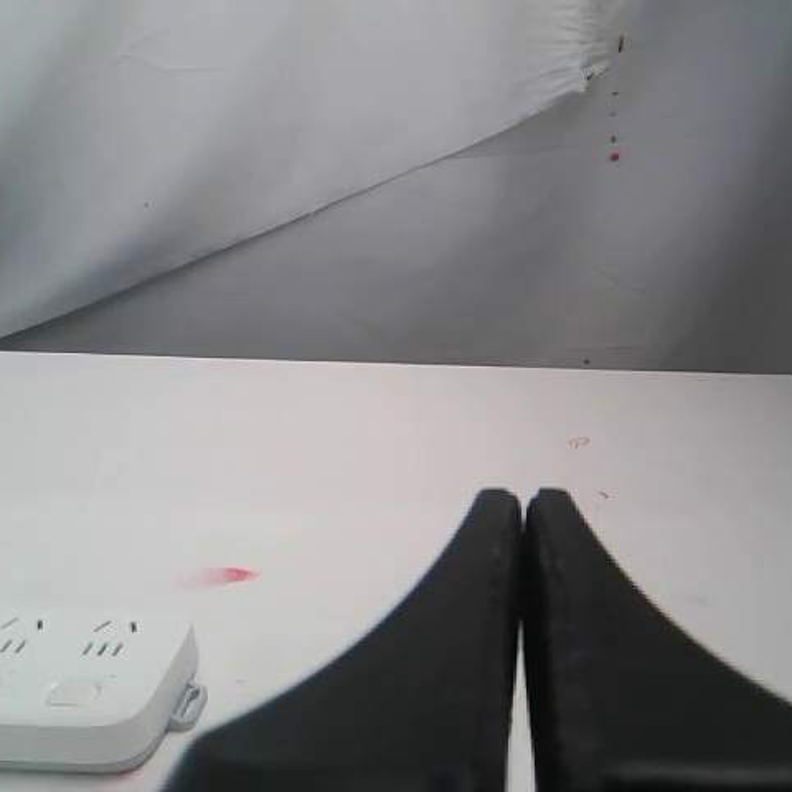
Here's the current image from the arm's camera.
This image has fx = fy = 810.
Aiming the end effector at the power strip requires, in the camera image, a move down.
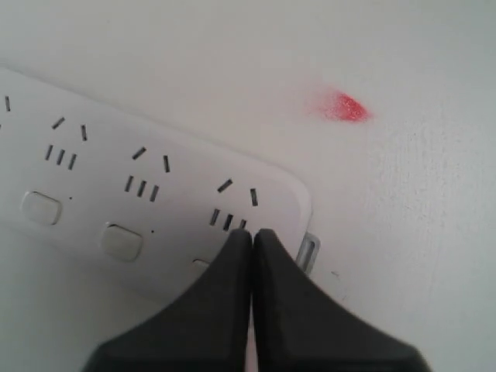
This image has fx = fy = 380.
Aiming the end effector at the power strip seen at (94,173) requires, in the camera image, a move up.
